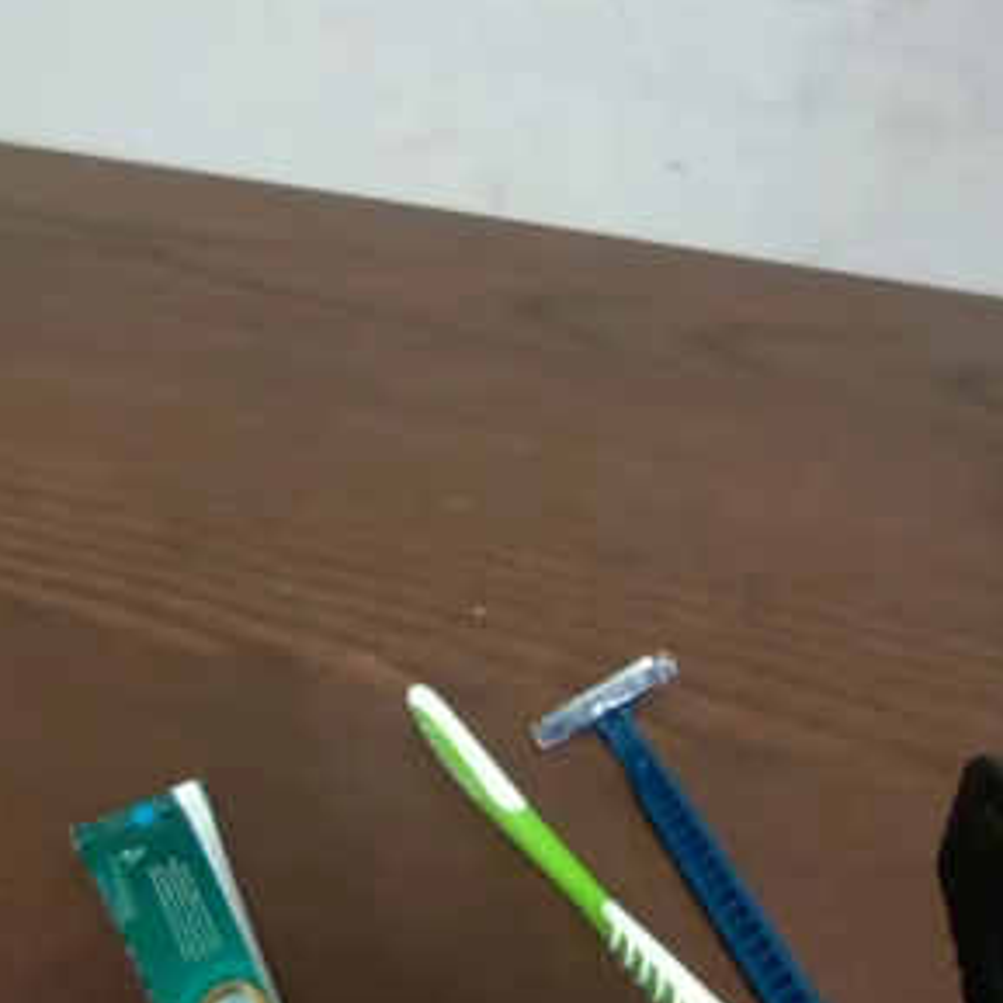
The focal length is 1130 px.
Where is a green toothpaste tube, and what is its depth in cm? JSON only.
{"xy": [154, 855], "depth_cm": 26.4}
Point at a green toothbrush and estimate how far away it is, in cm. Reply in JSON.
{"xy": [678, 994], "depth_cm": 24.5}
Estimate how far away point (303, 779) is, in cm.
29.8
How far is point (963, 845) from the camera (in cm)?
8.7
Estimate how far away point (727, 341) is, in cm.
52.2
